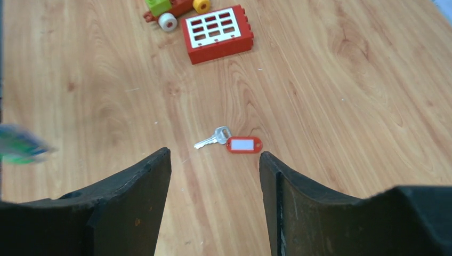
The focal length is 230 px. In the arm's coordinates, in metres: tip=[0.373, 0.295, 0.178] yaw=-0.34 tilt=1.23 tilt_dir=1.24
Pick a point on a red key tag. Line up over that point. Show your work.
Red key tag: pixel (240, 145)
Where the gripper would land: (225, 182)
Offset right in the picture ≈ 0.021 m
Offset up in the picture ≈ 0.049 m
Picture right, in the arm's axes = (cos(yaw), sin(yaw)) = (cos(-0.34), sin(-0.34)) = (0.943, -0.333)
Picture up, in the arm's axes = (-sin(yaw), cos(yaw)) = (0.333, 0.943)
Move = offset right * picture right + offset up * picture up = 0.021 * (0.943, -0.333) + 0.049 * (0.333, 0.943) = (0.036, 0.039) m
New position = tip + move = (0.373, 0.295) + (0.036, 0.039) = (0.409, 0.334) m
Length of the move = sqrt(0.036^2 + 0.039^2) = 0.053 m
Lined up before moving (within 0.02 m)? 0.053 >= 0.02, so no
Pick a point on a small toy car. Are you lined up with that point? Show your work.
Small toy car: pixel (167, 10)
Where the gripper would land: (225, 182)
Offset right in the picture ≈ -0.091 m
Offset up in the picture ≈ 0.266 m
Picture right, in the arm's axes = (cos(yaw), sin(yaw)) = (cos(-0.34), sin(-0.34)) = (0.943, -0.333)
Picture up, in the arm's axes = (-sin(yaw), cos(yaw)) = (0.333, 0.943)
Move = offset right * picture right + offset up * picture up = -0.091 * (0.943, -0.333) + 0.266 * (0.333, 0.943) = (0.003, 0.281) m
New position = tip + move = (0.373, 0.295) + (0.003, 0.281) = (0.376, 0.576) m
Length of the move = sqrt(0.003^2 + 0.281^2) = 0.281 m
Lined up (within 0.02 m)? 0.281 >= 0.02, so no
